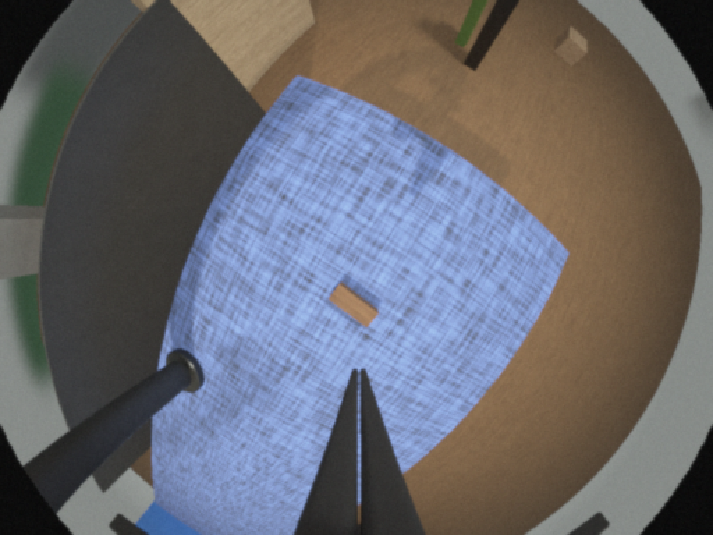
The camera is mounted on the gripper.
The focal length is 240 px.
The camera is separated from the block at (354, 304) by 306 millimetres.
The z-distance from the camera to the surface at (621, 266) is 1007 millimetres.
The z-distance from the camera to the surface at (539, 165) is 997 millimetres.
Relative to the camera, the surface at (146, 309) sits at a depth of 551 millimetres.
From the block at (354, 304) to the surface at (185, 315) it is 302 millimetres.
Going straight from the surface at (539, 165) to the surface at (621, 266) covers 1096 millimetres.
distance from the surface at (472, 376) to the surface at (347, 237) is roughly 295 millimetres
In camera coordinates, the surface at (347, 237) has a depth of 321 millimetres.
